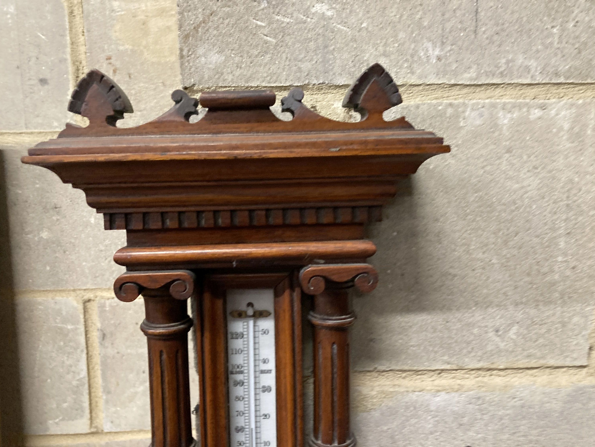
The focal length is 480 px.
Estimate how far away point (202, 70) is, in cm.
39.2
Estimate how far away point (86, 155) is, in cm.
31.3
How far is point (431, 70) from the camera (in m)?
0.399
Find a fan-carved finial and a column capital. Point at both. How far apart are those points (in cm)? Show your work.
Fan-carved finial: pixel (99, 99), depth: about 32.8 cm
Column capital: pixel (154, 282), depth: about 34.6 cm
Gap across the image: about 13.0 cm
Depth gap = 34.6 - 32.8 = 1.8 cm
Distance = sqrt(gap across the image^2 + depth gap^2) = sqrt(13.0^2 + 1.8^2) = 13.1 cm
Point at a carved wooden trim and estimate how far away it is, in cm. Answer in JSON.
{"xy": [241, 218], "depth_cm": 34.8}
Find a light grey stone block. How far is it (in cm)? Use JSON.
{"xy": [474, 338], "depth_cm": 41.8}
